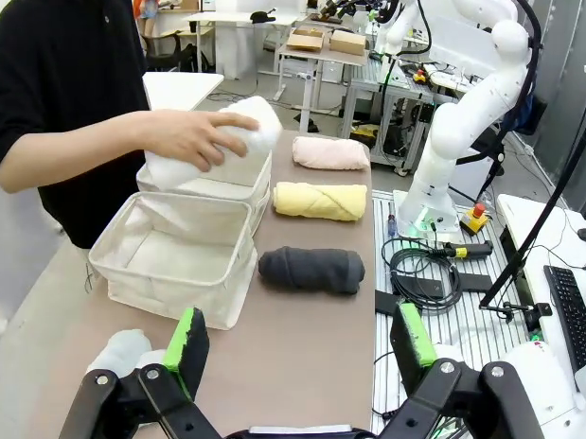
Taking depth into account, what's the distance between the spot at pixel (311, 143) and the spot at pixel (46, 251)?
1.83 m
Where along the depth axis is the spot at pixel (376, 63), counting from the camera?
2.45 m
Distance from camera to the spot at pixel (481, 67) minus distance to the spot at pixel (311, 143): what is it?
0.95 m
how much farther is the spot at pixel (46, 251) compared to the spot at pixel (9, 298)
0.30 m
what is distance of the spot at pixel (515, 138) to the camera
3.58 m
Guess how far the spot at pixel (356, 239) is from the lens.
0.82 m
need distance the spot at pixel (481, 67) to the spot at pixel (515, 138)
2.18 m
